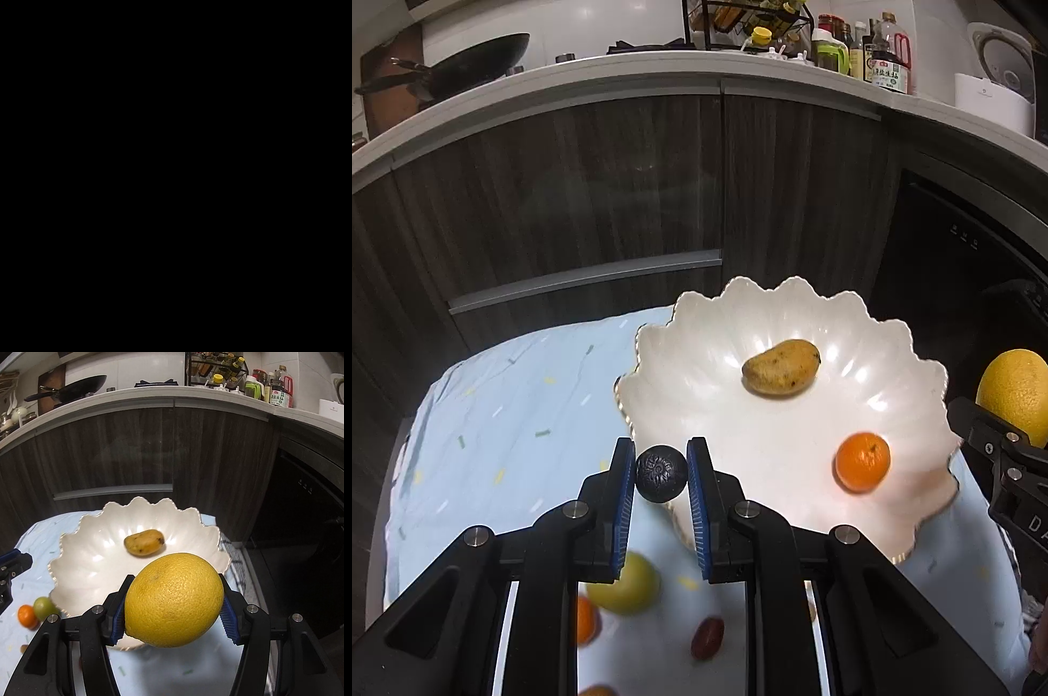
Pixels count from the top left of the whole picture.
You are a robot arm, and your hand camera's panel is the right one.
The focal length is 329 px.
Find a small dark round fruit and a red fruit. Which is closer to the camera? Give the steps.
Small dark round fruit: pixel (662, 477), depth ≈ 11.0 cm
Red fruit: pixel (708, 636), depth ≈ 15.2 cm
Compare the depths: 11.0 < 15.2
Closer to the camera: small dark round fruit
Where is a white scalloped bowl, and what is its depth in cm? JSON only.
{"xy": [718, 406], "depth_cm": 29.1}
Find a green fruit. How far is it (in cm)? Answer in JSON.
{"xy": [629, 586], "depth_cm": 16.2}
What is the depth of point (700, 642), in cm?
15.0
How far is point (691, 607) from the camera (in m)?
0.177
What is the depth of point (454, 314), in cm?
60.1
